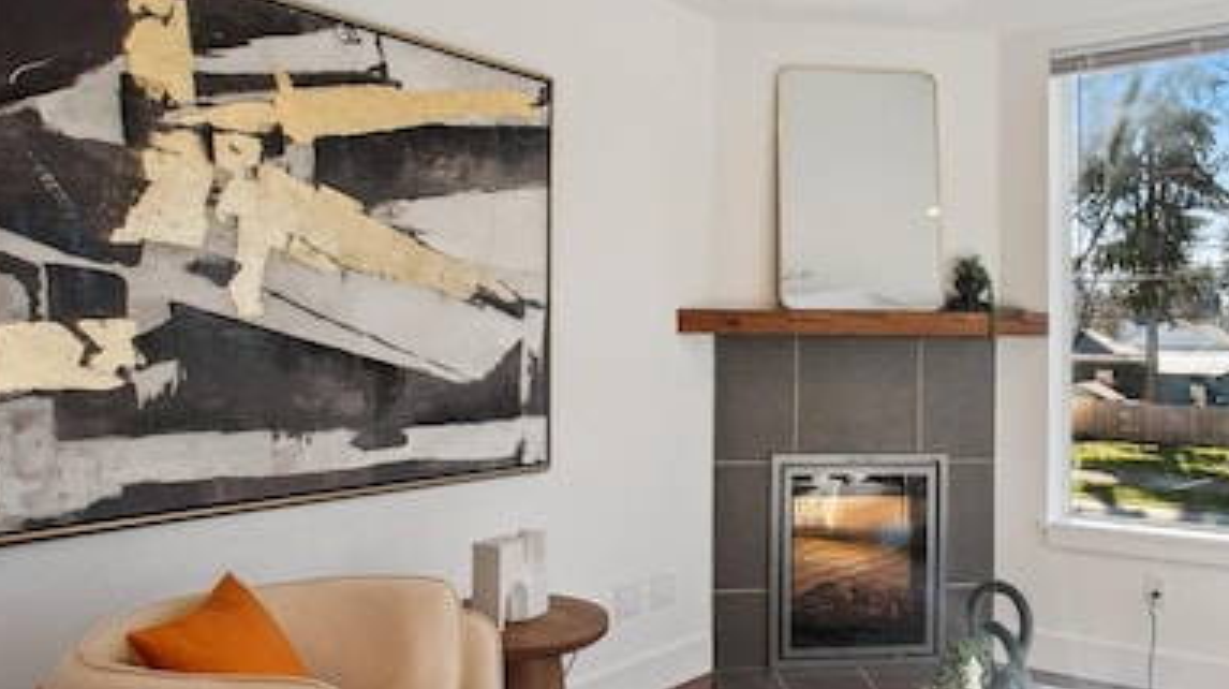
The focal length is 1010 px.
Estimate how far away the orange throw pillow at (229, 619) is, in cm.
166.0
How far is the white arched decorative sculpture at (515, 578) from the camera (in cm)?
249.9
